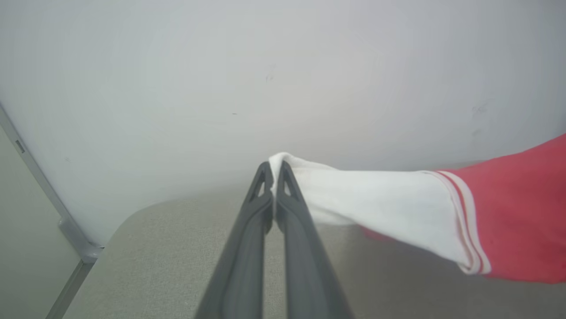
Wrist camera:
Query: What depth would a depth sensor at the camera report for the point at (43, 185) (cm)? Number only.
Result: 62
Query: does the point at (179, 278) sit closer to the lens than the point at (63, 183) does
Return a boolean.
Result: True
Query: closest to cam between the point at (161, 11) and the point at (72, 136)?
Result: point at (161, 11)
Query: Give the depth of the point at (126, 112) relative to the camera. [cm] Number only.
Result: 58
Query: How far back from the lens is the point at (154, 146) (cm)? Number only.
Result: 63
